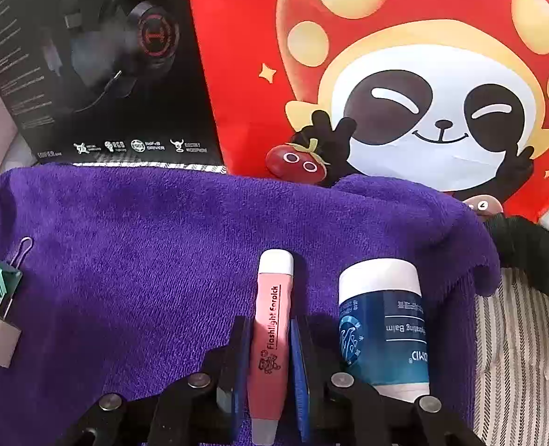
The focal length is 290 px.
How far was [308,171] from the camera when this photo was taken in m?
0.151

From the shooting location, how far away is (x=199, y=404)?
6.6 centimetres

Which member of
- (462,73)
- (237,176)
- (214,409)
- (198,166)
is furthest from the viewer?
(198,166)

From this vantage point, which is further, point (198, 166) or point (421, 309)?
point (198, 166)

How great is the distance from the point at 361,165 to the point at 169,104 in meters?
0.118

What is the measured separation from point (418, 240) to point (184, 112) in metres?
0.148

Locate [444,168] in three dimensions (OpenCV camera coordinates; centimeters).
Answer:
(8.7, -3.0, 12.8)

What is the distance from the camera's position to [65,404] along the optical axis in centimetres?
9.7

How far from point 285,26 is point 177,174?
0.088m

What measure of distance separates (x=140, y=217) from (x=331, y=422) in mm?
142

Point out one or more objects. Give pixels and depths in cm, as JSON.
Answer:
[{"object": "towel", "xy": [134, 233], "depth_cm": 15.5}, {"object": "pink plastic flashlight earpick", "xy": [270, 346], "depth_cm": 10.9}]

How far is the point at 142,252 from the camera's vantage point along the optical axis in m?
0.149

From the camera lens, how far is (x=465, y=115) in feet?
0.341

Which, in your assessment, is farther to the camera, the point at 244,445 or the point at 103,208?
the point at 103,208

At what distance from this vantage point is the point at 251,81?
0.403 feet

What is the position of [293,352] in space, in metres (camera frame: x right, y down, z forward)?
(0.007, 0.047, 0.097)

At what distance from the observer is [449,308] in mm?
101

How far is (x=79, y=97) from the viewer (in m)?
0.155
